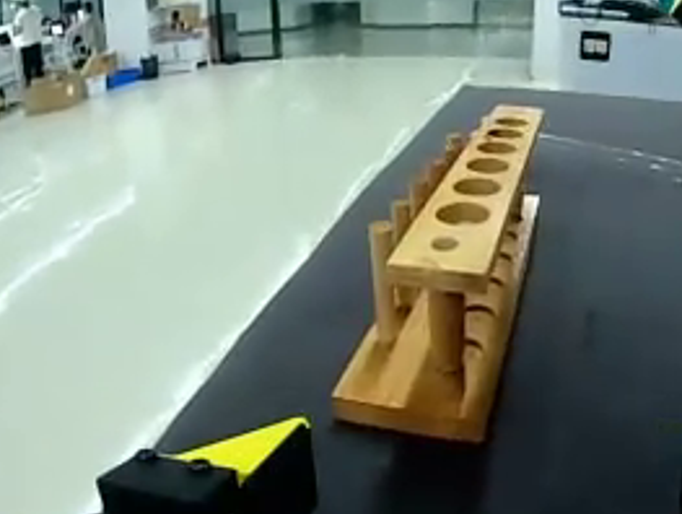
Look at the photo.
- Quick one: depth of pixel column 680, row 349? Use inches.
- 9.9in.
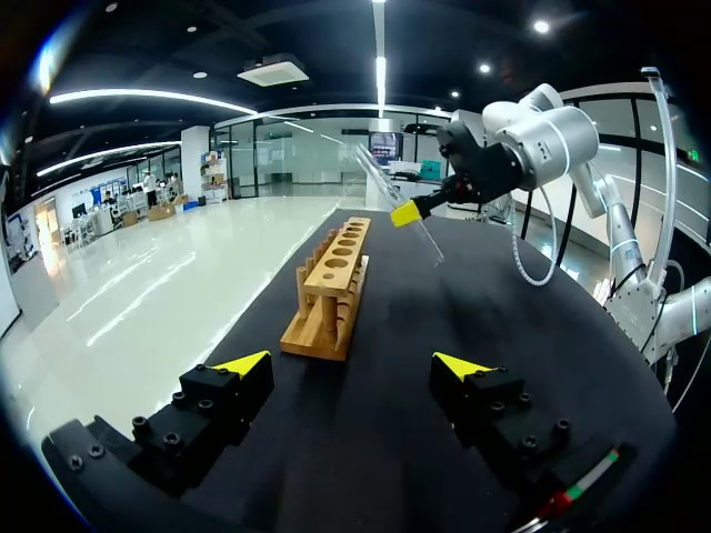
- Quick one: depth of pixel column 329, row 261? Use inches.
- 9.7in.
